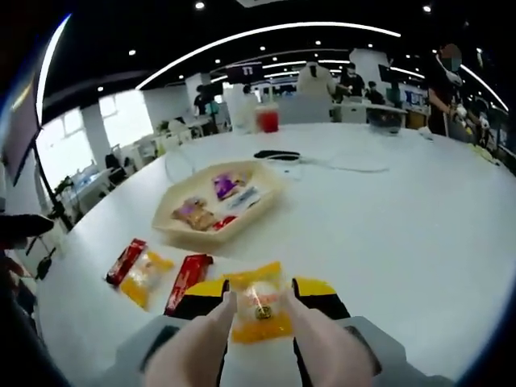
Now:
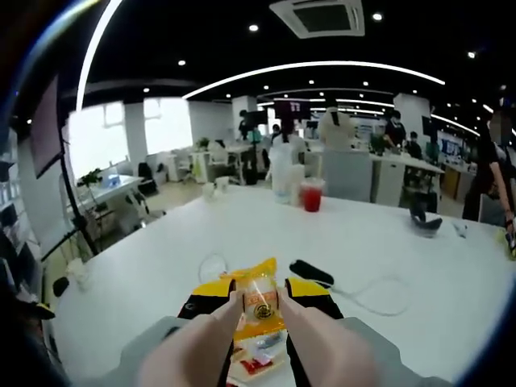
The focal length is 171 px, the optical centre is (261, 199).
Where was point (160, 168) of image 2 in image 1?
[126, 162]
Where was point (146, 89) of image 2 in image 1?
[100, 88]
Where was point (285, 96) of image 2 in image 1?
[236, 65]
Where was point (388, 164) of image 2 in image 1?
[348, 109]
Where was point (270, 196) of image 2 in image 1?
[231, 133]
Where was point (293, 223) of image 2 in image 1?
[255, 140]
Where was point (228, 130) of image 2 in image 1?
[186, 110]
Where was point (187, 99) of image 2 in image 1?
[141, 89]
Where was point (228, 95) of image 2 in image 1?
[181, 76]
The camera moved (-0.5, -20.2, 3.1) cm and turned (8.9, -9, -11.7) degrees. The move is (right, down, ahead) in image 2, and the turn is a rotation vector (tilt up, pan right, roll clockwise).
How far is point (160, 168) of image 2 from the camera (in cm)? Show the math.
Same point in image 1: (126, 162)
Lens distortion: too large to triangulate
Depth ≈ 426.7 cm
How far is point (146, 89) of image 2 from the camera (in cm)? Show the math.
Same point in image 1: (100, 88)
Lens distortion: too large to triangulate
Depth ≈ 281.1 cm
